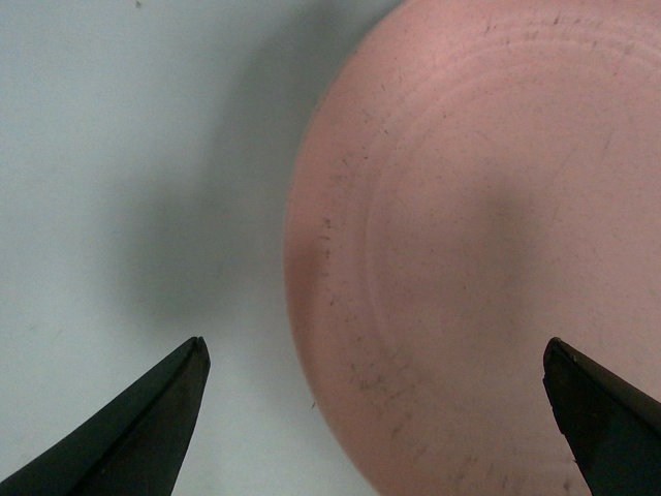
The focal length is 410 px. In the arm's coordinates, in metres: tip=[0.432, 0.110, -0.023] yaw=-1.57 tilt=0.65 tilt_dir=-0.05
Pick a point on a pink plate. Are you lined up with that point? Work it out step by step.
Pink plate: at (473, 211)
Going straight down, the gripper lands at: (346, 329)
Offset right in the image ≈ 0.049 m
Offset up in the image ≈ 0.046 m
Image right, in the arm's axes = (cos(yaw), sin(yaw)) = (cos(-1.57), sin(-1.57)) = (0.001, -1.000)
Image up, in the arm's axes = (-sin(yaw), cos(yaw)) = (1.000, 0.001)
Move = offset right × image right + offset up × image up = 0.049 × (0.001, -1.000) + 0.046 × (1.000, 0.001) = (0.046, -0.049) m
Goal = tip + move = (0.432, 0.110) + (0.046, -0.049) = (0.478, 0.061) m
Distance to move = √(0.046² + (-0.049)²) = 0.067 m
Lined up (within 0.02 m)? 0.067 ≥ 0.02, so no
